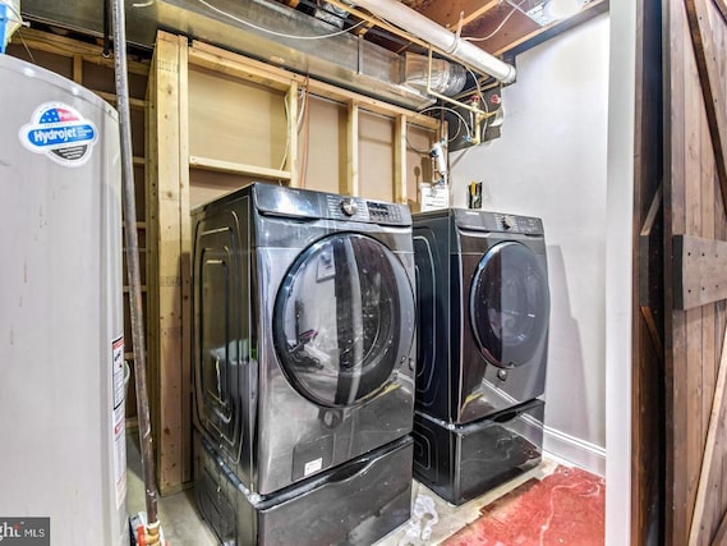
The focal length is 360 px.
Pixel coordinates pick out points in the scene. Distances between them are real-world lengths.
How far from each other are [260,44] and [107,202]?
1541 millimetres

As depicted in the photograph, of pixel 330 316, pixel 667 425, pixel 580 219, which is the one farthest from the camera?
pixel 580 219

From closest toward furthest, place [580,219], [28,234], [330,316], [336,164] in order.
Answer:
[28,234]
[330,316]
[580,219]
[336,164]

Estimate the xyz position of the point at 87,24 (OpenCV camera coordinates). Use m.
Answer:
(-1.36, -1.22, 1.81)

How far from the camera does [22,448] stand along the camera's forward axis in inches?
30.0

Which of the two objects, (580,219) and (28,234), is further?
(580,219)

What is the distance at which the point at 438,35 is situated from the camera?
6.57ft

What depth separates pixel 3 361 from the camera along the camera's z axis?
0.74 meters

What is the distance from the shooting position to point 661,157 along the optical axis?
1.07 m

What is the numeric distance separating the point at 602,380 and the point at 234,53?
288 centimetres

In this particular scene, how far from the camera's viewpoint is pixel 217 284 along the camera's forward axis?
1597 mm

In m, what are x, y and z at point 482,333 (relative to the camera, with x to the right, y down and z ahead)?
(0.61, 0.31, 1.83)

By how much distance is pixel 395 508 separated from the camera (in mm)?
1658

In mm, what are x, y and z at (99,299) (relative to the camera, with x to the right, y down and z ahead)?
(-627, 64, 871)

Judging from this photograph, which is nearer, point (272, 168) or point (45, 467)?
point (45, 467)

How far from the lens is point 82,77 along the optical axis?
2200 mm

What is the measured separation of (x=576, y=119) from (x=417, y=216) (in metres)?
1.22

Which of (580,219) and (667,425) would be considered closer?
(667,425)

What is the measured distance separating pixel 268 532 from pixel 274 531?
0.02 metres

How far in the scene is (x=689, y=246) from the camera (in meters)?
0.99

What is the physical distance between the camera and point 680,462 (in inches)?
40.4

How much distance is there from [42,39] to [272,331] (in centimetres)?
223

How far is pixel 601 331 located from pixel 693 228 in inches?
46.2
